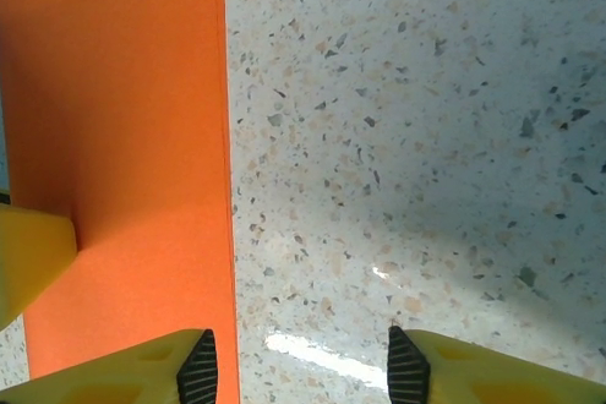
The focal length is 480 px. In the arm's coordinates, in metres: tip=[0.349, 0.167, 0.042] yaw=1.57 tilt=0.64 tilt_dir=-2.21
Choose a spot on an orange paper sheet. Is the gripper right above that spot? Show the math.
Orange paper sheet: pixel (110, 22)
Where the gripper would land: (370, 300)
Gap right in the picture: about -0.089 m
Gap up in the picture: about 0.079 m
Picture right, in the arm's axes = (cos(yaw), sin(yaw)) = (cos(1.57), sin(1.57)) = (0.001, 1.000)
Picture up, in the arm's axes = (-sin(yaw), cos(yaw)) = (-1.000, 0.001)
Move = gap right * picture right + gap up * picture up = -0.089 * (0.001, 1.000) + 0.079 * (-1.000, 0.001) = (-0.079, -0.089) m
New position = tip + move = (0.349, 0.167) + (-0.079, -0.089) = (0.270, 0.078) m
Length of the move = sqrt((-0.079)^2 + (-0.089)^2) = 0.119 m
Lined up (within 0.02 m)? 0.119 >= 0.02, so no
